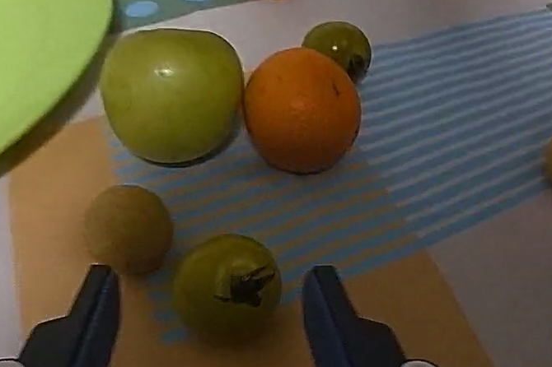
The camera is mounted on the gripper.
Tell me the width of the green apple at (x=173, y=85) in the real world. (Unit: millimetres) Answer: About 45 mm.
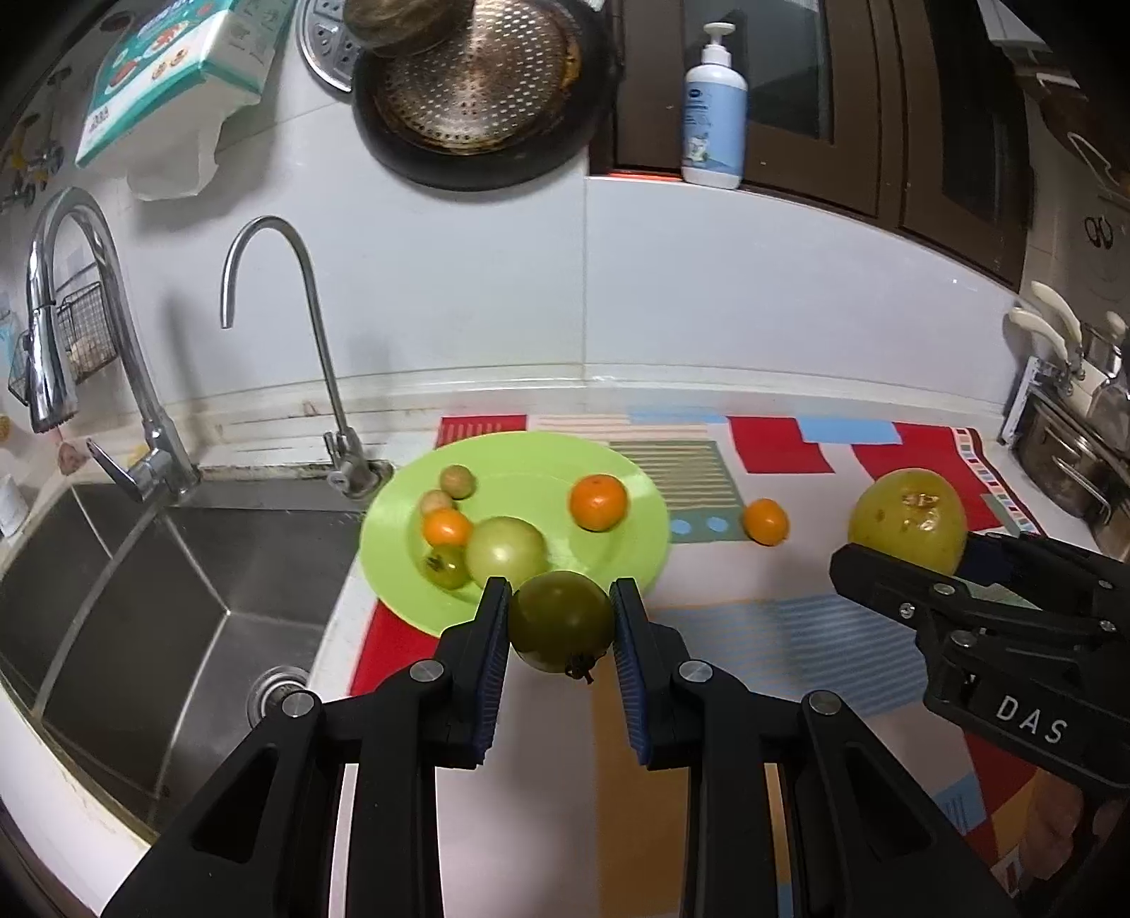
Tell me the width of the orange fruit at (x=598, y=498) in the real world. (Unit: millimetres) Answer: About 41 mm.
